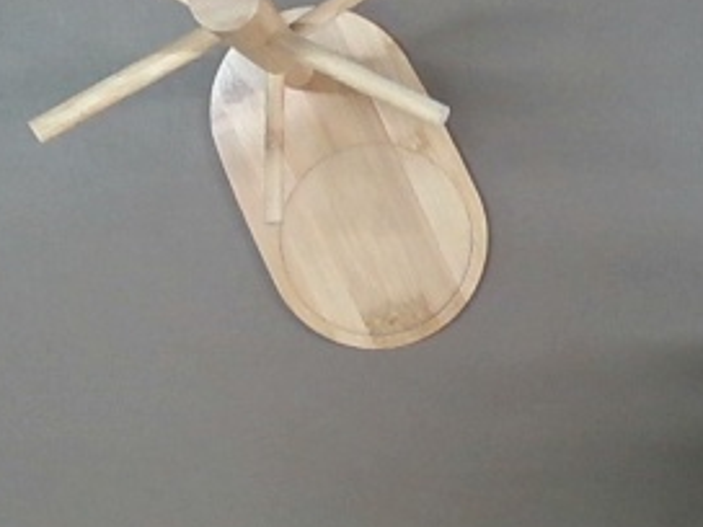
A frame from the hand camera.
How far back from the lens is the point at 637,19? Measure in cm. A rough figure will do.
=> Roughly 61 cm
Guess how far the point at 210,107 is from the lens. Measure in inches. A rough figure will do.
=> Roughly 25 in
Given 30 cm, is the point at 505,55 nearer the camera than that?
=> No
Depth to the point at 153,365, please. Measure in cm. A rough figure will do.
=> Roughly 64 cm
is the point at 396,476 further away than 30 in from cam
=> No
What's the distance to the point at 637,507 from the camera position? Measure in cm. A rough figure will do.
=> Roughly 65 cm
